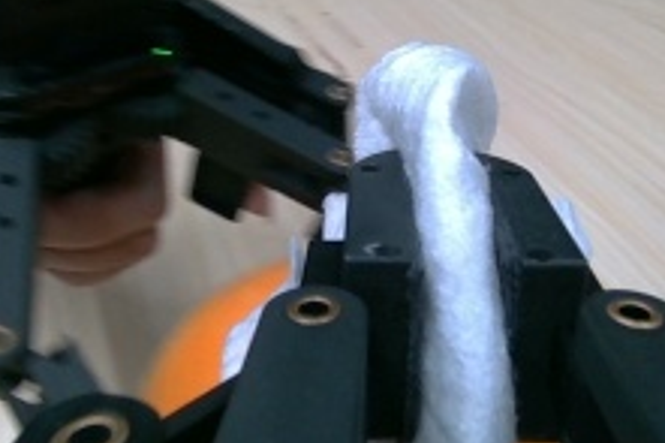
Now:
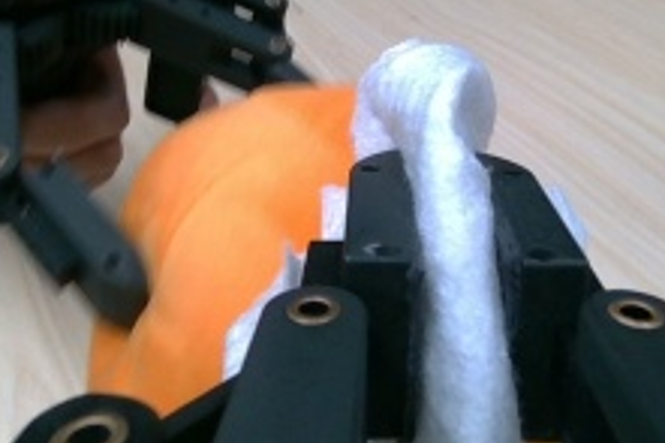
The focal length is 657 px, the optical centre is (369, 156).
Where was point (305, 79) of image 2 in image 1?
hidden
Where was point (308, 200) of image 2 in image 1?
hidden
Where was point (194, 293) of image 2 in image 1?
out of view
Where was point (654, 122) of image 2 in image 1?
out of view
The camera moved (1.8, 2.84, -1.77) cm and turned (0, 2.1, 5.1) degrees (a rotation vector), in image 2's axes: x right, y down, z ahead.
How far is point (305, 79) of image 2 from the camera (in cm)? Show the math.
Match in image 1: hidden, so can't triangulate
Estimated depth ~ 19.3 cm
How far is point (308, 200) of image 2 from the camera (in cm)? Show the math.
Match in image 1: hidden, so can't triangulate
Estimated depth ~ 11.9 cm
